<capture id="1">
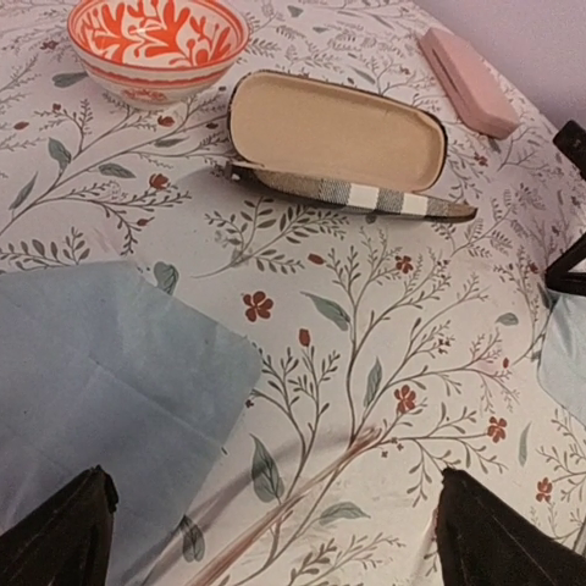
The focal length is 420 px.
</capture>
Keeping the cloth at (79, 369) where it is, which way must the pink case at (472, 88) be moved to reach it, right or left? Left
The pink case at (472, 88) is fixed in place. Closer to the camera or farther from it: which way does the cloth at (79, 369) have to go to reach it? Farther
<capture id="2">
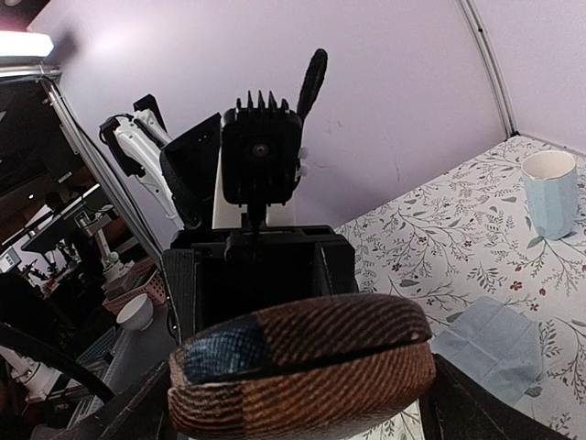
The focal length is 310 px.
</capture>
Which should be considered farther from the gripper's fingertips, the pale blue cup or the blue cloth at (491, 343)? The pale blue cup
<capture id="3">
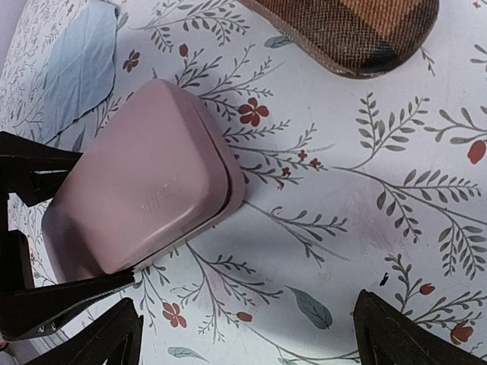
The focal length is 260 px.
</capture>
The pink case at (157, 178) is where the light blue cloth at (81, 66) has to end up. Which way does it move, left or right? Right
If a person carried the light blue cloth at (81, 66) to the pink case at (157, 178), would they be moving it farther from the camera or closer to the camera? Closer
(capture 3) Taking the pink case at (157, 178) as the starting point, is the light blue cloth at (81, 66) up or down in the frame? Up
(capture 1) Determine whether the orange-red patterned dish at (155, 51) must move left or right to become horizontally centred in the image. Right
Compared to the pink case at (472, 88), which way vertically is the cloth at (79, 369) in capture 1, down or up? Down
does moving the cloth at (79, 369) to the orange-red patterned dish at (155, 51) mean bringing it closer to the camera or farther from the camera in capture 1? Farther
